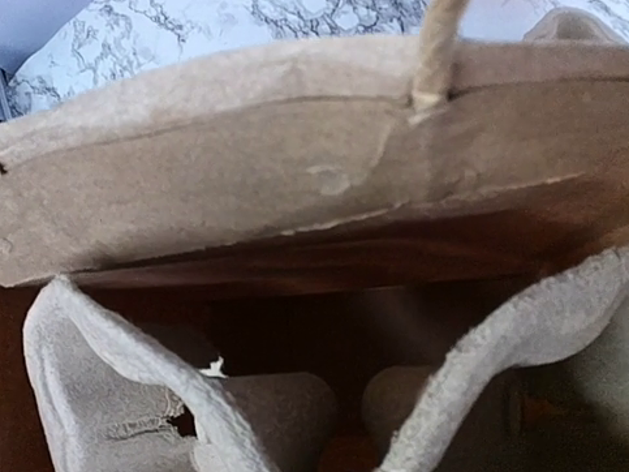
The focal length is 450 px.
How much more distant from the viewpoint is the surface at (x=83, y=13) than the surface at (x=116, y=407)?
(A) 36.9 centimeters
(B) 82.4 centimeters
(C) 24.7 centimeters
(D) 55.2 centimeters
A

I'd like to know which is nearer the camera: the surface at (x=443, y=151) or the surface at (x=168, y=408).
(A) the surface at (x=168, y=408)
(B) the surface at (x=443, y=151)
B

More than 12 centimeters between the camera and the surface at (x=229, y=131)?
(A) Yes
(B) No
B

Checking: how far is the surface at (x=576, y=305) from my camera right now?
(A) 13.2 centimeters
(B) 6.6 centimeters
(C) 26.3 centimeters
B

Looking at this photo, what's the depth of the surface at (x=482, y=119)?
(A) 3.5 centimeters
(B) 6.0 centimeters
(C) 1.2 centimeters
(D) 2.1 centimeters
B

